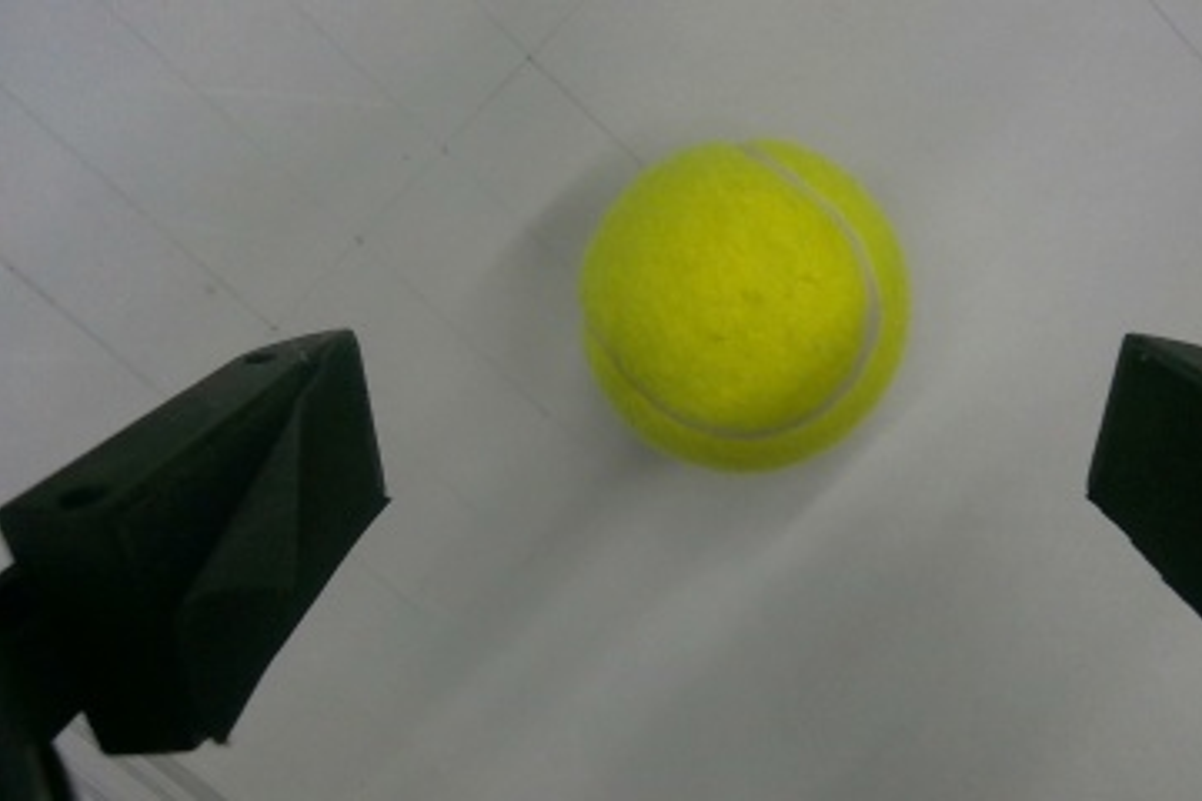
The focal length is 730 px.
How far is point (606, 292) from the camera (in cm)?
12.7
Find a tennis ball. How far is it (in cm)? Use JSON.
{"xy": [746, 302], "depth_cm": 11.9}
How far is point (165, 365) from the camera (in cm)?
17.4
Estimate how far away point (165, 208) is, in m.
0.171
